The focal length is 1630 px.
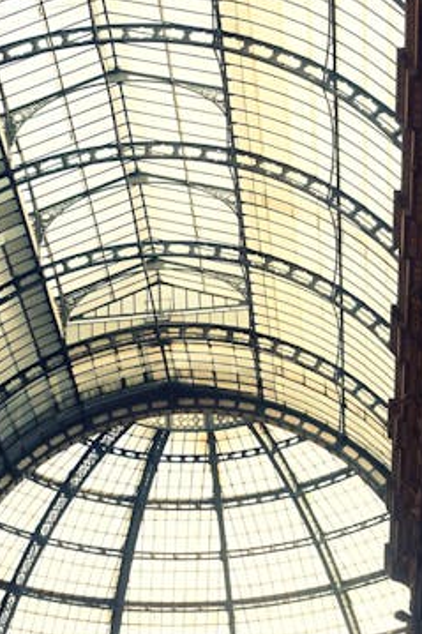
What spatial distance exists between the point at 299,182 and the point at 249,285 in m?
10.3

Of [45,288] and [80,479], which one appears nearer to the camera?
[45,288]

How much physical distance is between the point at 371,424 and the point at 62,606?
21911 mm

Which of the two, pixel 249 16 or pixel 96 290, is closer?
pixel 249 16

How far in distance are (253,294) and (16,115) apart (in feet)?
49.1

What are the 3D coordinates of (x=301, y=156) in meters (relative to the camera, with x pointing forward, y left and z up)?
(48.05, -2.62, 4.67)

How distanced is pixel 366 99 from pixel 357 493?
125 ft

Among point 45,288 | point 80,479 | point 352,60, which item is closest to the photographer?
point 352,60

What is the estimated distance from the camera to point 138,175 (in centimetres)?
5379

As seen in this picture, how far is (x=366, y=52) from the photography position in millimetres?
39932

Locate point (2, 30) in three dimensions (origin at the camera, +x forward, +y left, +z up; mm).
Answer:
(44146, 5601, 7668)

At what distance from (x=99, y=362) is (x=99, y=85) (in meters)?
16.3

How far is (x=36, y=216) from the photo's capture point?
52042mm

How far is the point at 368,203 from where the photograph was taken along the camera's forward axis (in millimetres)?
46681

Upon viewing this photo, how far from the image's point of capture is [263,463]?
78.5m

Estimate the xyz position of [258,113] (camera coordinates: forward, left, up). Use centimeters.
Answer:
(4761, -137, 585)

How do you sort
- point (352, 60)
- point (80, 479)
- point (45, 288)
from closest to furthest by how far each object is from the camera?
1. point (352, 60)
2. point (45, 288)
3. point (80, 479)

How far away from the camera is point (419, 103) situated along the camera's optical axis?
28966 millimetres

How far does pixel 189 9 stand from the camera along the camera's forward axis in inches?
1767

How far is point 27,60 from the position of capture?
1806 inches

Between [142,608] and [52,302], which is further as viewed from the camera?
[142,608]

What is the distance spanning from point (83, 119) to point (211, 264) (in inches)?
400

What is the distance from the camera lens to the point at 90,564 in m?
77.2
